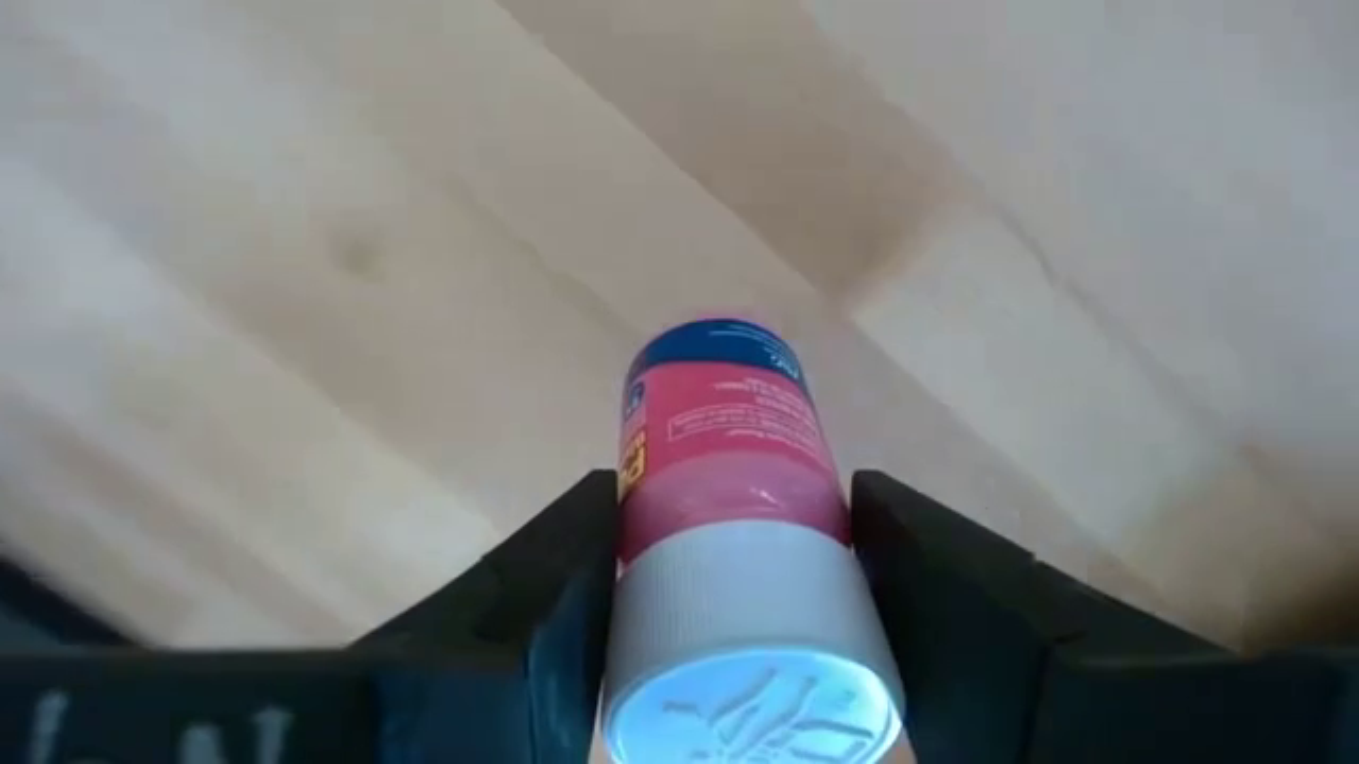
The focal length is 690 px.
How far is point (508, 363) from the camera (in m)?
0.225
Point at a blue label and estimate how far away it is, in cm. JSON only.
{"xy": [718, 340], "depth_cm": 12.6}
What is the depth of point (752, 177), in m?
0.189
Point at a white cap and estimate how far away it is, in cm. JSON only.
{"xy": [752, 678], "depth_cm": 7.6}
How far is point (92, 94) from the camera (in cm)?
21.5
